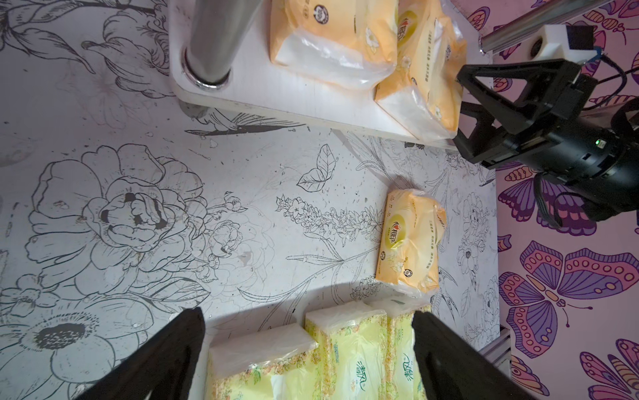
Does the gap between the lens and point column 149, row 177 exceed 0.1 m? True or false?
=> True.
Find how much deeper point column 436, row 258 is than point column 205, row 278 in this image. Measure in metres. Round it.
=> About 0.14 m further away.
Now determine: point column 373, row 190 or point column 86, row 35, which is farther from the camera?
=> Point column 373, row 190 is further away.
Determine whether point column 144, row 177 is positioned at a distance of less than 0.4 m from the camera. True or false?
=> True.
Camera distance of point column 333, row 54? Measure in metres. Round it.
=> Depth: 0.15 m.
